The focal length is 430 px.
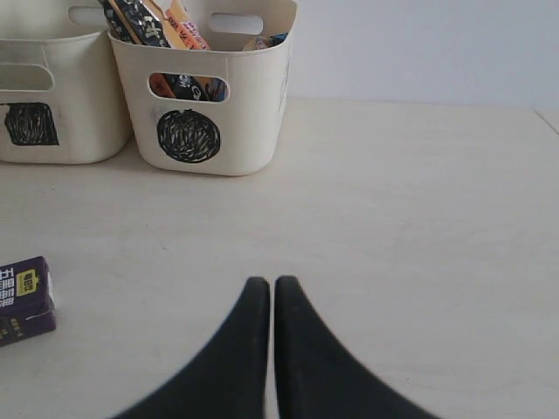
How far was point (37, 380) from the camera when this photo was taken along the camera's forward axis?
28.3 cm

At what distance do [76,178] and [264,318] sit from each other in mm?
441

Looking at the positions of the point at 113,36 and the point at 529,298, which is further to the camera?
the point at 113,36

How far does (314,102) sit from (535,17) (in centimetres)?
31.1

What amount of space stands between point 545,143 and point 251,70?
1.359 feet

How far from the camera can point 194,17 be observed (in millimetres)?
604

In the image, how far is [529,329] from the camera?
328mm

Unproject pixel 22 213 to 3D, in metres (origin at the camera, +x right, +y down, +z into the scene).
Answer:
(-0.249, 0.022, 0.422)

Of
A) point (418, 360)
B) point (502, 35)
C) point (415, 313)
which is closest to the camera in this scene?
point (418, 360)

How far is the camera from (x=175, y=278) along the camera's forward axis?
35.9 cm

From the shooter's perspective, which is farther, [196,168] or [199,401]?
[196,168]

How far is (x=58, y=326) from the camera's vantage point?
318 millimetres

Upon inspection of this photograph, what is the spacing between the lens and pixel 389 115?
0.626 meters

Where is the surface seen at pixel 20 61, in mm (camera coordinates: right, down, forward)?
(-241, -121, 406)

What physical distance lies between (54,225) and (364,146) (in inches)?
14.30

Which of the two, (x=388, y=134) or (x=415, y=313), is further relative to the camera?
(x=388, y=134)

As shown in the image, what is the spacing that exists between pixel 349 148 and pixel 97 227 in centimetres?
30.7

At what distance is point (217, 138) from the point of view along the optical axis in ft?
1.466

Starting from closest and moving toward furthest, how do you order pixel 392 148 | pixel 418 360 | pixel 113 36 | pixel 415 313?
pixel 418 360 → pixel 415 313 → pixel 113 36 → pixel 392 148

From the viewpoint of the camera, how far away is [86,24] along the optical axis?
620 mm

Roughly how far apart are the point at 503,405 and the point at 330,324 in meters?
0.121

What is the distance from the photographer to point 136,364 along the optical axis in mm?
295

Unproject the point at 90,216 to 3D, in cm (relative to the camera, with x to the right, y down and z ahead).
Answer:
(-18.3, 2.4, 42.2)
